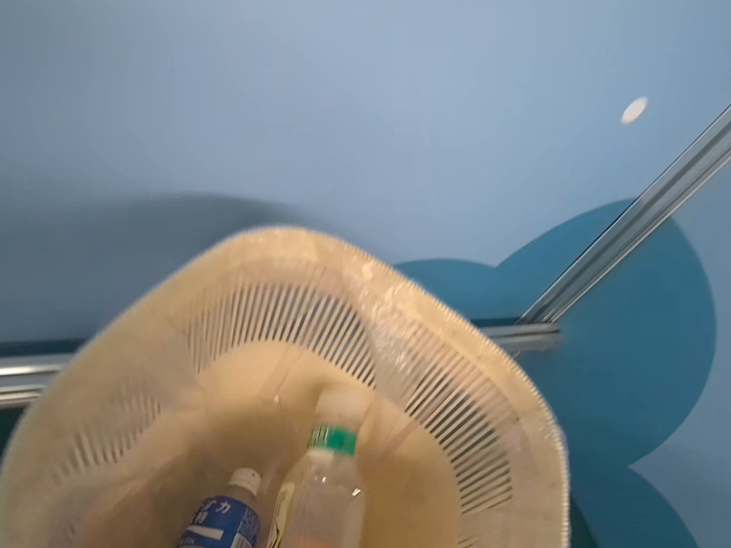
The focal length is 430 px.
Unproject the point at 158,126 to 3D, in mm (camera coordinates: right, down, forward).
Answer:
(-129, -83, 289)

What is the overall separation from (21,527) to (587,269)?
66.3cm

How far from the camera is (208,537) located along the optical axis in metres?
0.276

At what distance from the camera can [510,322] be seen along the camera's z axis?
0.703 meters

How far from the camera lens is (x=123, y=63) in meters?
0.258

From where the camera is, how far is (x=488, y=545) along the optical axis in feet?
0.845

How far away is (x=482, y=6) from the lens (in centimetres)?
30.0

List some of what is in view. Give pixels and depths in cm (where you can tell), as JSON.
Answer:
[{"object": "bin", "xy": [510, 373], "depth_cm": 26.9}, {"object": "blue-labelled bottle", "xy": [216, 539], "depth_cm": 27.7}, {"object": "green band", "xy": [333, 440]}]

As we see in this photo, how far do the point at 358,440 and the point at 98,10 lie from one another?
0.989ft

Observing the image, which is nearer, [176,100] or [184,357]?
[184,357]

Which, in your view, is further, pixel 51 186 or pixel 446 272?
pixel 446 272

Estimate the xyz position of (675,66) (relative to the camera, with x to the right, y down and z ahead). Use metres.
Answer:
(0.278, -0.170, 0.398)

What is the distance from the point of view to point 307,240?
27.0 cm

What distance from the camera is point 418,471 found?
13.03 inches

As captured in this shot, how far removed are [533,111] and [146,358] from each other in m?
0.348

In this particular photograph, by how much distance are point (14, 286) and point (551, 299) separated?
65.4cm

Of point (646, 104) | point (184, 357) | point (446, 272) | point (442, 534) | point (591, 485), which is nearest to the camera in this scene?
point (184, 357)

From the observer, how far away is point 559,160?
0.442m
